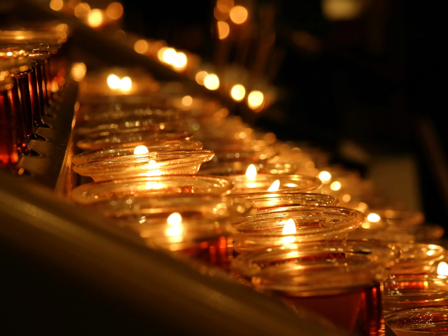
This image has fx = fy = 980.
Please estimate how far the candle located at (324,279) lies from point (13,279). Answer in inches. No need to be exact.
5
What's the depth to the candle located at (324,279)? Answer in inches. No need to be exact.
16
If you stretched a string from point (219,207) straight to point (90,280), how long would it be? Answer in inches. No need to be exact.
4
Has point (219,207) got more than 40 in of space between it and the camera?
No.
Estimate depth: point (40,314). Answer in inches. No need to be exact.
13
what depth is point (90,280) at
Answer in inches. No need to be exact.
12
